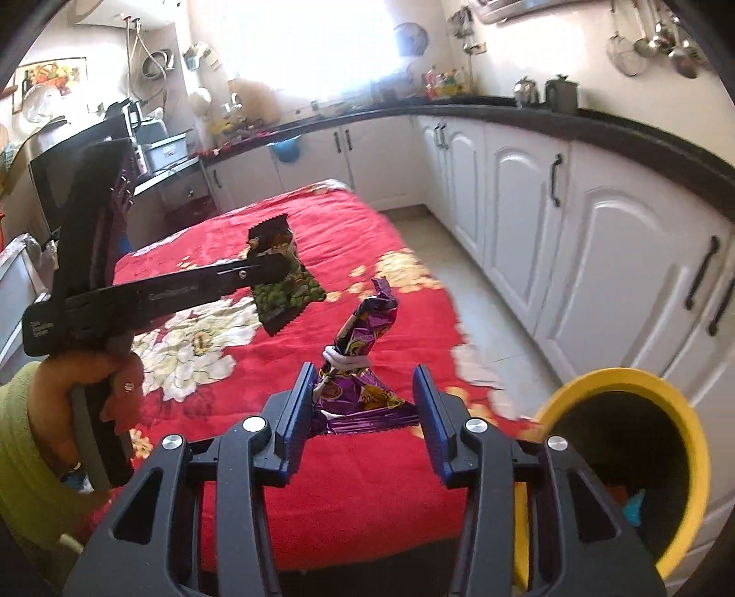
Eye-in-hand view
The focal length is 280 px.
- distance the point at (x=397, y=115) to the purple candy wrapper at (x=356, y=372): 167.3 cm
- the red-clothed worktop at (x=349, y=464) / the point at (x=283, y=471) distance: 12.0 cm
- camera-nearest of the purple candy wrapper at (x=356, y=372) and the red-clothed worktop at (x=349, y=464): the purple candy wrapper
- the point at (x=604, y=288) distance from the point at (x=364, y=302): 56.9 cm
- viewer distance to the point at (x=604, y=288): 41.9 cm
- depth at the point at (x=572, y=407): 21.9 cm
